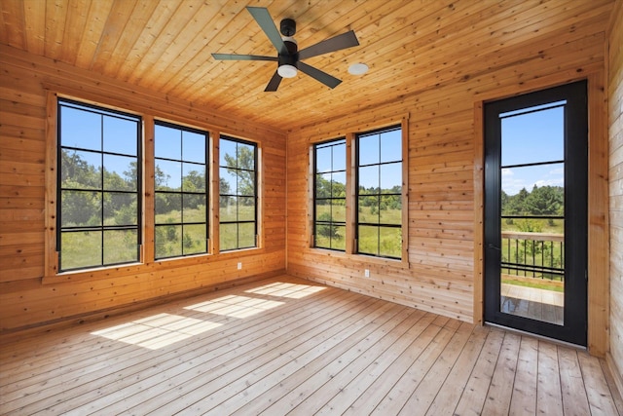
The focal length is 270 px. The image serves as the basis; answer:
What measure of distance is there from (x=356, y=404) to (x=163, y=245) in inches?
125

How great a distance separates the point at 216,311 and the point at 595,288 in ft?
12.8

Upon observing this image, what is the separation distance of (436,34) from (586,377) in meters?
3.05

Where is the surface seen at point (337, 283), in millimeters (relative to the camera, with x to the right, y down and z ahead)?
(426, 1238, 4441)

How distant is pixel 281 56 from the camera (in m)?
2.19

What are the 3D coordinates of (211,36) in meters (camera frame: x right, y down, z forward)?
(-0.90, -1.55, 2.43)

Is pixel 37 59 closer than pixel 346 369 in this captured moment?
No

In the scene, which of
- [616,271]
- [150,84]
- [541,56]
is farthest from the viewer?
[150,84]

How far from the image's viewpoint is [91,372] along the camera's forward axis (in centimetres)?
214

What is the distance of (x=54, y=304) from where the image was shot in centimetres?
289

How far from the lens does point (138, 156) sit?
357 centimetres

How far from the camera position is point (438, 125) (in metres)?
3.36

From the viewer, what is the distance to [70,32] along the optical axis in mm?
2430

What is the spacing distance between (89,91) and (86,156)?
0.75m

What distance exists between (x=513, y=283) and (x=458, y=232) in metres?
0.74

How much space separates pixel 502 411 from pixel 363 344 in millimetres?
1147

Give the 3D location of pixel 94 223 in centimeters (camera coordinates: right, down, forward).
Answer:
(-260, 19, 323)

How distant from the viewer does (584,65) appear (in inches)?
96.3

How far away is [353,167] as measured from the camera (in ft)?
14.2

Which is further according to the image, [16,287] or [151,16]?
[16,287]

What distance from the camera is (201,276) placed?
4.05 meters

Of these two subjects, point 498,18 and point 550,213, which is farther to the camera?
point 550,213

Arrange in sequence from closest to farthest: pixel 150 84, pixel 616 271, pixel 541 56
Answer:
1. pixel 616 271
2. pixel 541 56
3. pixel 150 84
